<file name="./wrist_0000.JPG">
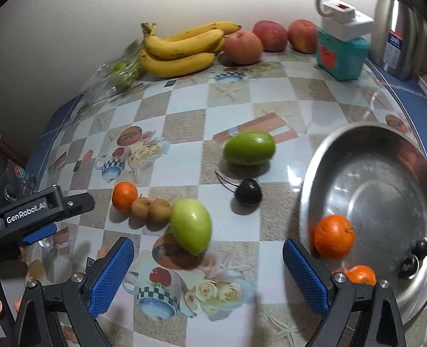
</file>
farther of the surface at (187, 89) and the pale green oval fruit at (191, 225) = surface at (187, 89)
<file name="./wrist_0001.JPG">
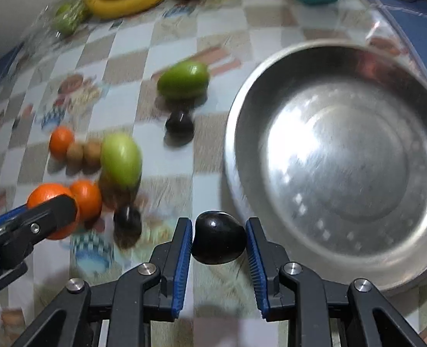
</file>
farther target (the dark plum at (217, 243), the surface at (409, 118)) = surface at (409, 118)
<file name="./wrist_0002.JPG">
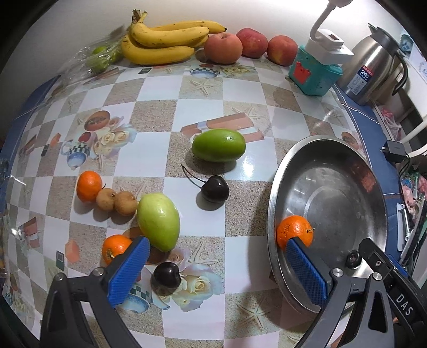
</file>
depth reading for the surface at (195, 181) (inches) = 6.9
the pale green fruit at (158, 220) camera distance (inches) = 5.0
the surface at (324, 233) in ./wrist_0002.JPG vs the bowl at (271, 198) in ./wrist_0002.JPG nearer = bowl at (271, 198) in ./wrist_0002.JPG
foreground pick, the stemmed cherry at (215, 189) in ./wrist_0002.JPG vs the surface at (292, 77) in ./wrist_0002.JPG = stemmed cherry at (215, 189) in ./wrist_0002.JPG
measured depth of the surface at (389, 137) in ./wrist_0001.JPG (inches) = 7.1
